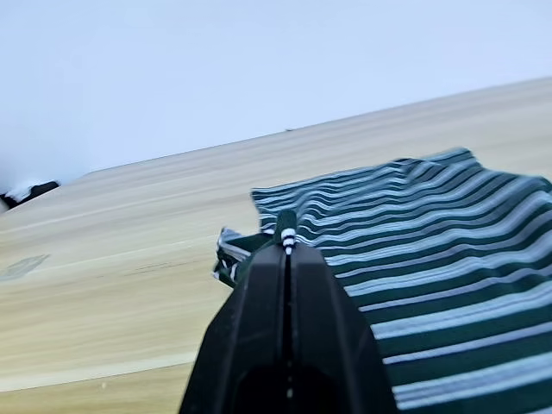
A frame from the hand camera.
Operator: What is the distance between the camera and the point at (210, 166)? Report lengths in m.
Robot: I'd say 0.547 m.
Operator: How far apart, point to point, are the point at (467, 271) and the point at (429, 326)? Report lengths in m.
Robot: Approximately 0.056 m.
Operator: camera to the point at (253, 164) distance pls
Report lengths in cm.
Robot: The depth is 51.3 cm.
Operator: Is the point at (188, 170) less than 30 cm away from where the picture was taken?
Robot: no
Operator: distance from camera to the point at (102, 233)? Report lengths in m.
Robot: 0.373 m.
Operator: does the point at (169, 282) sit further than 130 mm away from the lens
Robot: yes
